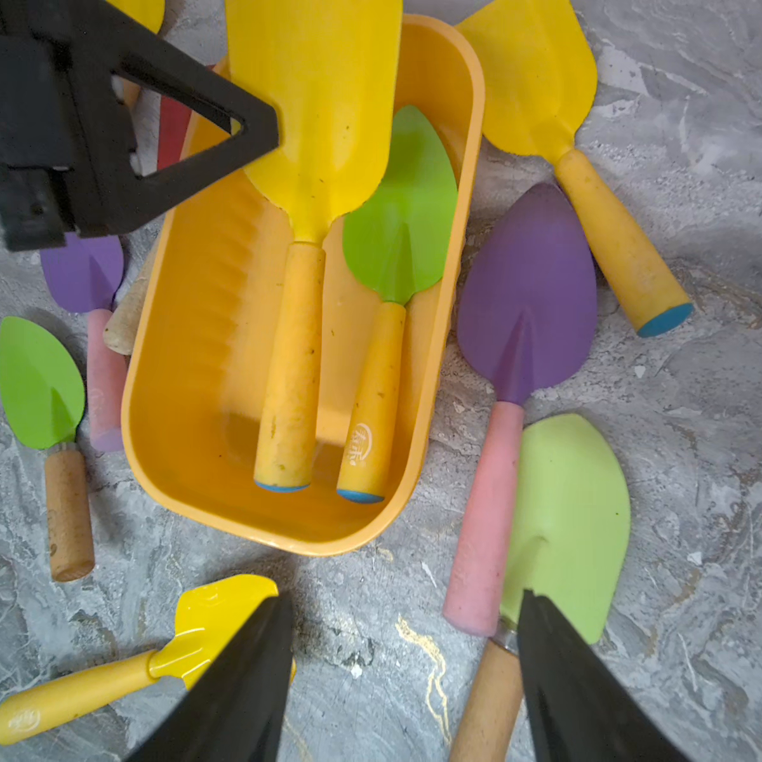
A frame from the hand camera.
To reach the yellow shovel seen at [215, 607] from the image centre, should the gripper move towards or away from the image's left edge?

Towards.

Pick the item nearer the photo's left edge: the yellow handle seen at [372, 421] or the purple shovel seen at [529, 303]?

The yellow handle.

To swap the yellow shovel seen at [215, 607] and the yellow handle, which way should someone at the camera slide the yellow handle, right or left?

Left.

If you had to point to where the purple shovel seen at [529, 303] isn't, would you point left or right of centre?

Left.

